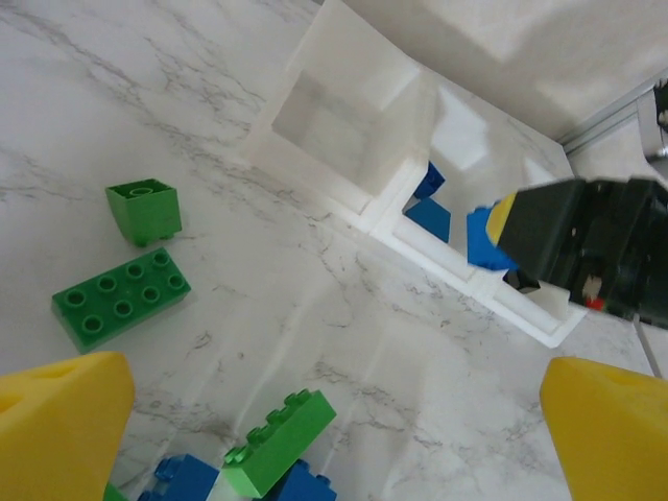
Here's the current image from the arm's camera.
Query: Looking from the camera, where would a wedge on the green cube @ (144,209) stop it from drifting sideways into the green brick @ (280,442), left or right?
Result: right
Query: Copying the photo's arrangement of the green brick @ (280,442) and the green cube @ (144,209) onto a shelf, which side would the green brick @ (280,442) occupy, left or right?
Result: right
